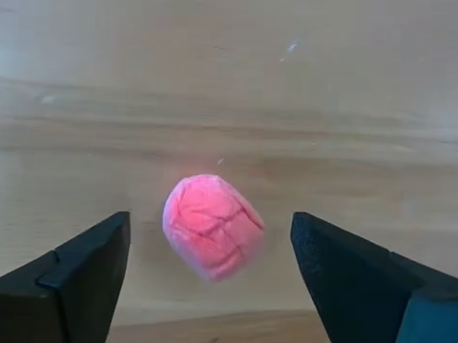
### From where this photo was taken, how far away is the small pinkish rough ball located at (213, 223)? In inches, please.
3.4 inches

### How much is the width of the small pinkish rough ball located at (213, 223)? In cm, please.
3.0 centimetres

